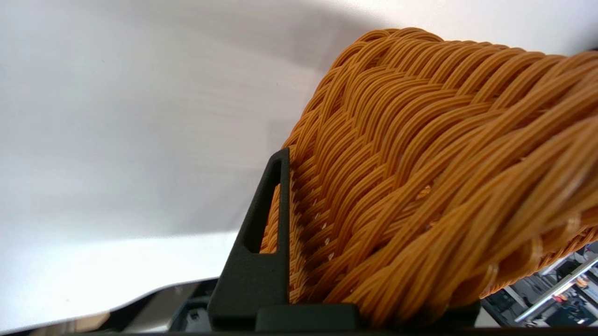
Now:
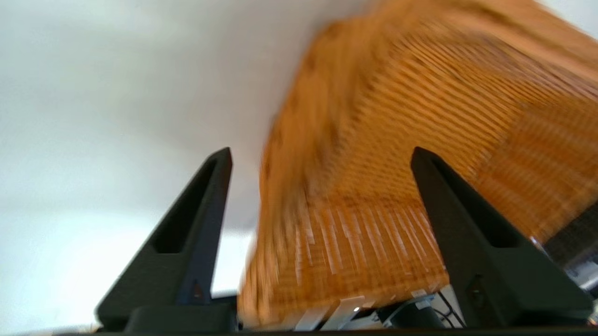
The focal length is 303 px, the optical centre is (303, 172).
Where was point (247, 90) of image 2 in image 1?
[253, 76]
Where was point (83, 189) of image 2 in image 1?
[99, 176]
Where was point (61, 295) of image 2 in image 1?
[73, 287]
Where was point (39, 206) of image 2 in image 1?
[56, 195]
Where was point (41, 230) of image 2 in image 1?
[57, 220]
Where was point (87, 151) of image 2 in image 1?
[103, 138]
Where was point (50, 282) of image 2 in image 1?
[63, 273]
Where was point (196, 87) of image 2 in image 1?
[207, 74]
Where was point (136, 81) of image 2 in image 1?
[152, 69]
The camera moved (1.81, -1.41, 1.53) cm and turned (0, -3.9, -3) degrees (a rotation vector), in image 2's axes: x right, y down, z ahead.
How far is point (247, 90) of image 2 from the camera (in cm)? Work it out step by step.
Match in image 1: (253, 76)
Lens distortion: small
With the camera's turn undone = (253, 76) rotated by (0, 3.9, 3) degrees = (279, 75)
Disparity in x = 279 − 247 = 32 px
Pixels from centre = 279 − 303 = -24 px
Depth = (focal length × move right − pixels from centre × move ahead) ÷ disparity = (303 × 1.81 − (-24) × 1.53) ÷ 32 = (548.43 − (-36.72)) ÷ 32 = 585.15 ÷ 32 = 18.3 cm
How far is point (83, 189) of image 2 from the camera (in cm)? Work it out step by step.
Match in image 1: (99, 176)
Lens distortion: small
With the camera's turn undone = (99, 176) rotated by (0, 3.9, 3) degrees = (128, 166)
Disparity in x = 128 − 83 = 45 px
Pixels from centre = 128 − 303 = -175 px
Depth = (focal length × move right − pixels from centre × move ahead) ÷ disparity = (303 × 1.81 − (-175) × 1.53) ÷ 45 = (548.43 − (-267.75)) ÷ 45 = 816.18 ÷ 45 = 18.1 cm
